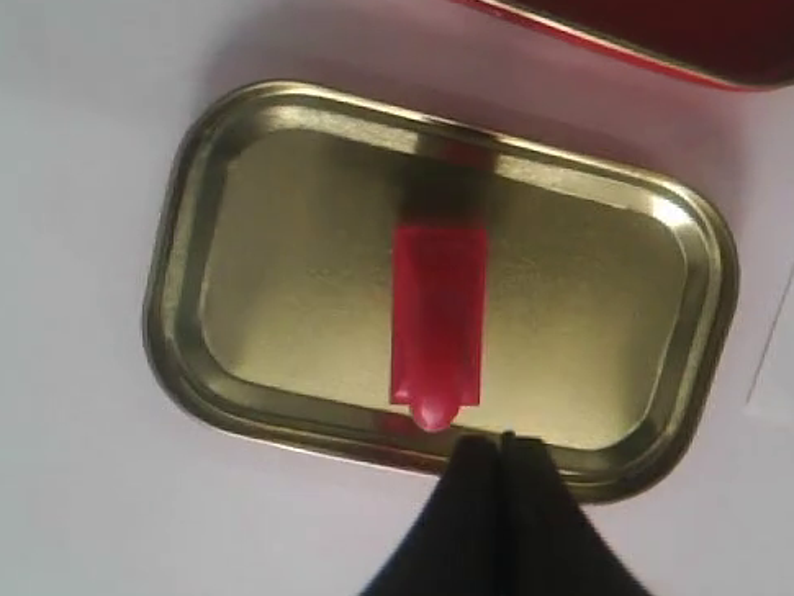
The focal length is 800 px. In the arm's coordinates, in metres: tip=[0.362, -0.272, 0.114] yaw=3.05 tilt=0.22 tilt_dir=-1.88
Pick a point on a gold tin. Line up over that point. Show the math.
Gold tin: at (611, 280)
Spot straight below the gripper: (482, 395)
Gap right in the image ≈ 0.033 m
Gap up in the image ≈ 0.020 m
Image right, in the arm's axes = (cos(yaw), sin(yaw)) = (cos(3.05), sin(3.05)) = (-0.996, 0.091)
Image up, in the arm's axes = (-sin(yaw), cos(yaw)) = (-0.091, -0.996)
Move = gap right × image right + gap up × image up = 0.033 × (-0.996, 0.091) + 0.020 × (-0.091, -0.996) = (-0.035, -0.017) m
New position = tip + move = (0.362, -0.272) + (-0.035, -0.017) = (0.327, -0.289) m
Length of the move = √((-0.035)² + (-0.017)²) = 0.039 m
Lined up already (within 0.02 m)? 0.039 ≥ 0.02, so no
